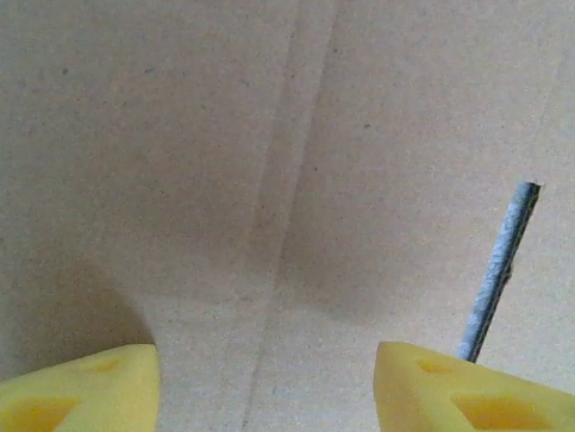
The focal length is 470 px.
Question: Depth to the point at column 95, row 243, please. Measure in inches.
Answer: 3.3 inches.

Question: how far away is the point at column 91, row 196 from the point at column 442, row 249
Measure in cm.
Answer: 7.6 centimetres.

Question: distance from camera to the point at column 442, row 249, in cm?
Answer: 10.9 centimetres.

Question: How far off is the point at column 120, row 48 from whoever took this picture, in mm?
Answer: 74 millimetres.

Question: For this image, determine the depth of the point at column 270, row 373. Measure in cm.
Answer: 10.6 centimetres.

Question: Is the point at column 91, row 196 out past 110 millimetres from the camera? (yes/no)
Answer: No.

